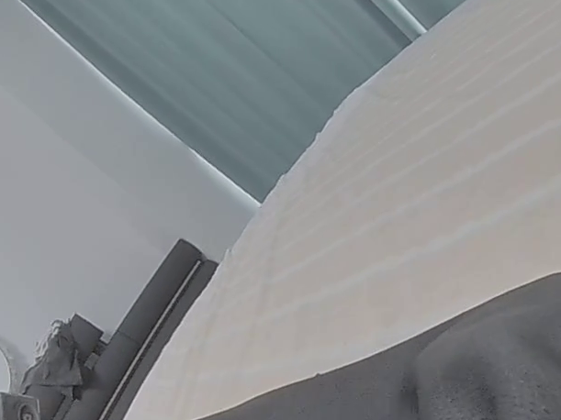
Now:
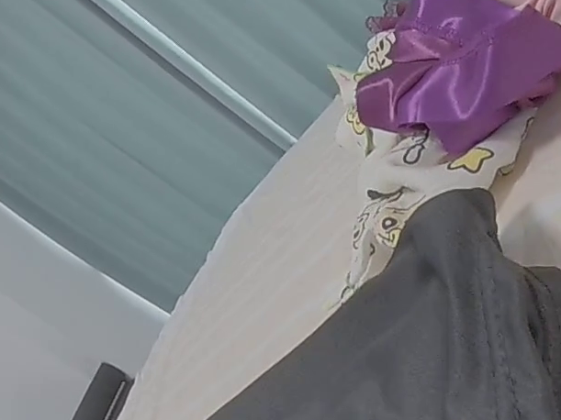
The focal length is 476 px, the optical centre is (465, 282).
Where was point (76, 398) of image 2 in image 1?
[149, 272]
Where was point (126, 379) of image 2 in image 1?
[204, 258]
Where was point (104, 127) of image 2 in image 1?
out of view
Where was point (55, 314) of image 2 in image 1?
[142, 187]
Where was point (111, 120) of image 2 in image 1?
out of view
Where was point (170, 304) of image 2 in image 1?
[260, 192]
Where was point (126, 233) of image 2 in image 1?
[225, 112]
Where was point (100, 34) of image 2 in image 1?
out of view
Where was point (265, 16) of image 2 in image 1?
out of view
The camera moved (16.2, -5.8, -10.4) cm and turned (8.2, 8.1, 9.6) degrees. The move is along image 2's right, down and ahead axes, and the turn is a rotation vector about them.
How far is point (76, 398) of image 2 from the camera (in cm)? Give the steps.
Same point in image 1: (149, 272)
Lens distortion: too large to triangulate
Depth ≈ 201.4 cm
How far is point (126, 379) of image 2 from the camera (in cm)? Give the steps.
Same point in image 1: (204, 258)
Lens distortion: too large to triangulate
Depth ≈ 220.8 cm
